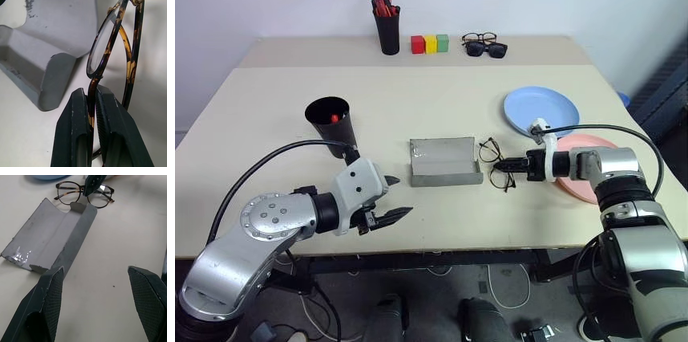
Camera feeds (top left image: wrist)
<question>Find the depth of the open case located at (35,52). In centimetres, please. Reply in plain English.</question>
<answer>Close to 18.6cm.</answer>
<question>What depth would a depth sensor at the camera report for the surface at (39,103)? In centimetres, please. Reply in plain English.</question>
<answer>12.5cm.</answer>
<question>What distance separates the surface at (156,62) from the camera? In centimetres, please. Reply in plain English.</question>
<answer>It's 10.6cm away.</answer>
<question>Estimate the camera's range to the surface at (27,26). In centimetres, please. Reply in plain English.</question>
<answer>That's 21.6cm.</answer>
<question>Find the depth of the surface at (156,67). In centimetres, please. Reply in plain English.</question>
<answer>Depth: 10.5cm.</answer>
